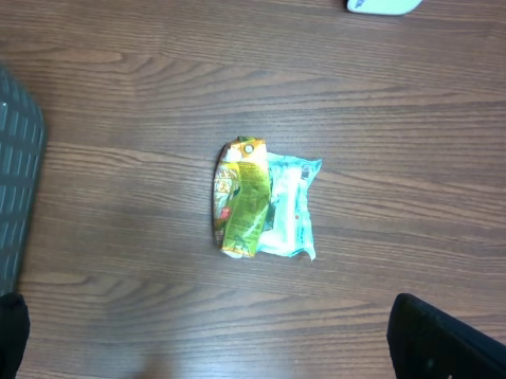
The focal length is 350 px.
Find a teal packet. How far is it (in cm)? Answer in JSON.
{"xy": [287, 237], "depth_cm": 40.1}
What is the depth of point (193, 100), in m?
0.440
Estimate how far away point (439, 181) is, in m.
0.443
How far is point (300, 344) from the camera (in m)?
0.430
